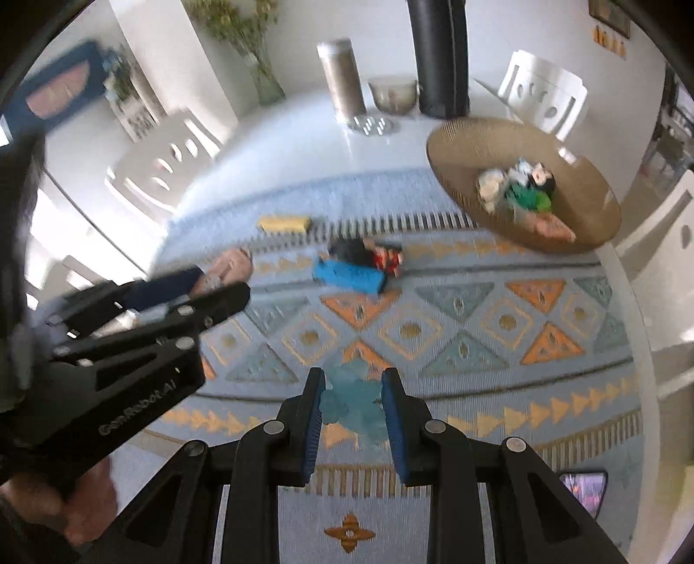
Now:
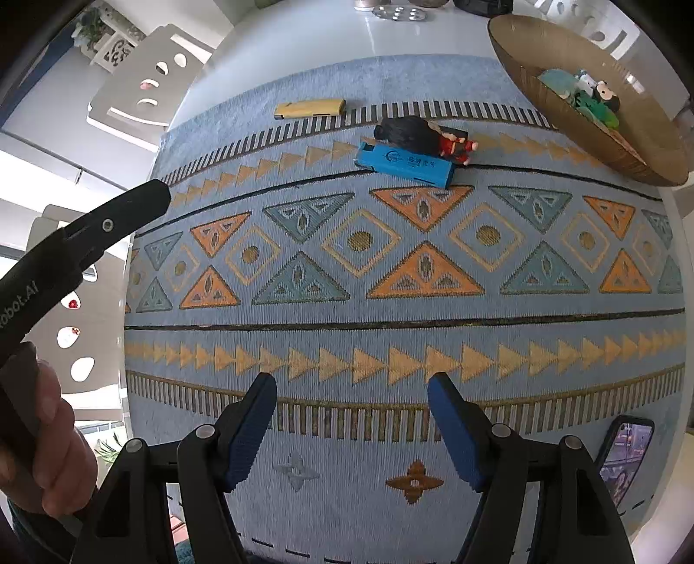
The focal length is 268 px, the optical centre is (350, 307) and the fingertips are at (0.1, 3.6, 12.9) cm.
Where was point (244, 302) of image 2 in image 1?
[220, 378]
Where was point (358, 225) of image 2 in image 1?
[309, 325]
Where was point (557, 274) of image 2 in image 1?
[474, 356]
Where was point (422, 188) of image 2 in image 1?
[360, 295]
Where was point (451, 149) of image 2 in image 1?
[383, 263]
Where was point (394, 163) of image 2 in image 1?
[339, 276]
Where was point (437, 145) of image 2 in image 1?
[372, 261]
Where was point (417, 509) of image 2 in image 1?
[354, 558]
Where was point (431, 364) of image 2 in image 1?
[360, 434]
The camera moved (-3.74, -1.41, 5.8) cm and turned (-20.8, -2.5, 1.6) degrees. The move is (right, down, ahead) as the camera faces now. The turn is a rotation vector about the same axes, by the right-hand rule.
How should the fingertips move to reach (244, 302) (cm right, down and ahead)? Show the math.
Match in image 1: (220, 378)
Lens distortion: too large to triangulate
Estimated depth ~ 22.1 cm
Right of the camera ~ -9.2 cm
Down from the camera ~ -0.5 cm
Offset = (right, down, depth) - fingertips = (-9.2, -0.5, 22.1) - (0.1, 3.6, 12.9) = (-9.3, -4.1, 9.2) cm
Between the fingers? no
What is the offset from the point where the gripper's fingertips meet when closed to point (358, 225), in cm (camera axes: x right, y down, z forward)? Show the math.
Match in image 1: (309, 325)
Lens distortion: small
With the camera's turn undone = (309, 325) rotated by (20.8, 2.5, -1.6) degrees = (319, 227)
Disparity in x = 319 - 358 = -39 px
Pixels from centre = 319 - 350 = -31 px
Depth = (focal length * move right - pixels from centre * move ahead) / disparity = (268 * (-3.74) - (-31) * 5.8) / (-39) = (-1002.32 - (-179.8)) / (-39) = -822.52 / (-39) = 21.1 cm
Right of the camera ~ 0.7 cm
Down from the camera ~ -6.7 cm
Offset = (right, down, depth) - fingertips = (0.7, -6.7, 21.1) - (0.1, 3.6, 12.9) = (0.6, -10.3, 8.2) cm
Between the fingers? no
